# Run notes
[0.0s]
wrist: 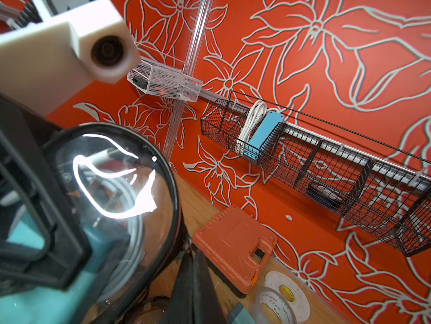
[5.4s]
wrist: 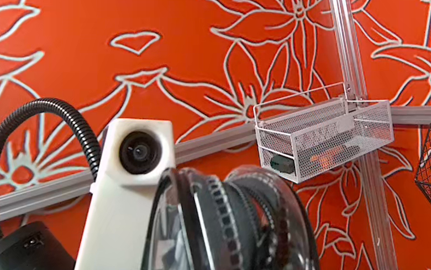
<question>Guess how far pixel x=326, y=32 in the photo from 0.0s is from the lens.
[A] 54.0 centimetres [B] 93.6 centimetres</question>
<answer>[A] 54.0 centimetres</answer>
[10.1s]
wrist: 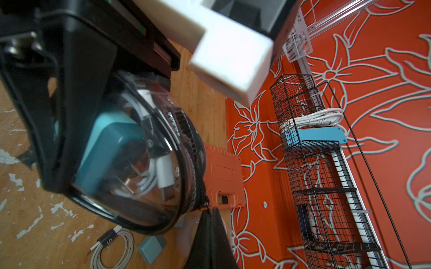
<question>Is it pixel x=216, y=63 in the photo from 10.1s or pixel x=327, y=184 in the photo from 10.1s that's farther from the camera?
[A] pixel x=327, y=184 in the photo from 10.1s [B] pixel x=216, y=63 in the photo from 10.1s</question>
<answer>[A] pixel x=327, y=184 in the photo from 10.1s</answer>
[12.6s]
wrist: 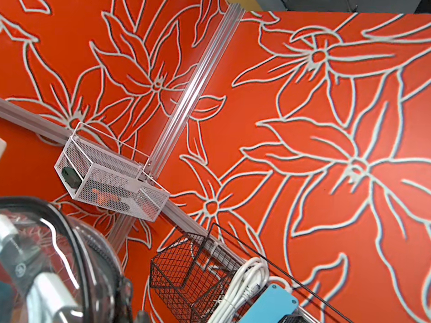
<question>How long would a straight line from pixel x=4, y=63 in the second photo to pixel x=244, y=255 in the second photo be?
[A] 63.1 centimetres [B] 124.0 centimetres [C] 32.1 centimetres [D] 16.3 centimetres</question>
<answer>[A] 63.1 centimetres</answer>
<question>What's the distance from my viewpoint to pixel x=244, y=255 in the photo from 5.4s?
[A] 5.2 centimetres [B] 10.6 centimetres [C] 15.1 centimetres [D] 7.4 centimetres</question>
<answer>[B] 10.6 centimetres</answer>
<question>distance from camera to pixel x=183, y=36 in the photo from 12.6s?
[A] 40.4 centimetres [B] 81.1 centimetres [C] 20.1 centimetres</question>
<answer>[B] 81.1 centimetres</answer>
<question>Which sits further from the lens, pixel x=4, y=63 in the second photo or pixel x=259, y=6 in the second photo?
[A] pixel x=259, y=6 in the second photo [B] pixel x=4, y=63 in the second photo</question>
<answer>[A] pixel x=259, y=6 in the second photo</answer>
